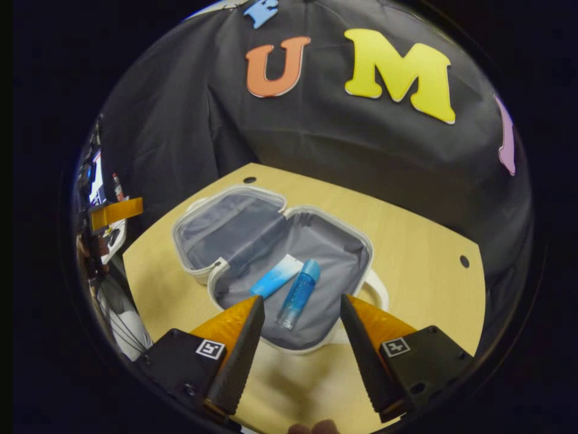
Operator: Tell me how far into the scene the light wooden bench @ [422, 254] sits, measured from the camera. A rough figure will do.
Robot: around 41 centimetres
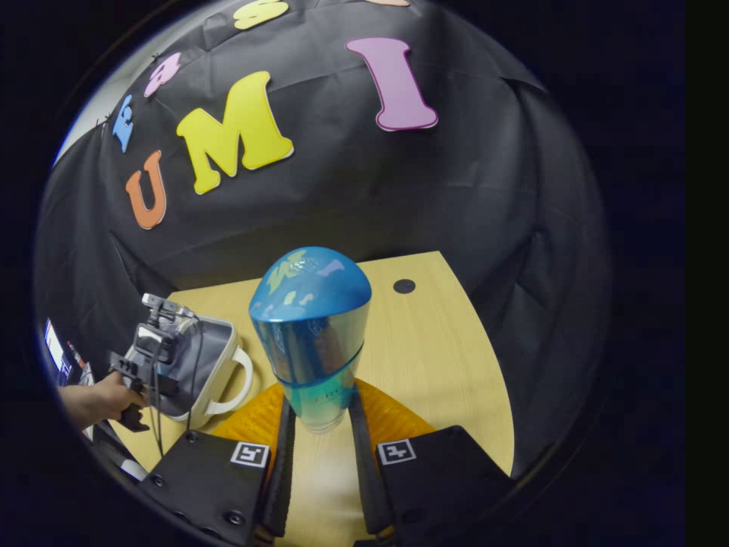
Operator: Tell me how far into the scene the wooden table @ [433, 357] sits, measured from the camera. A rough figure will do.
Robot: around 40 centimetres
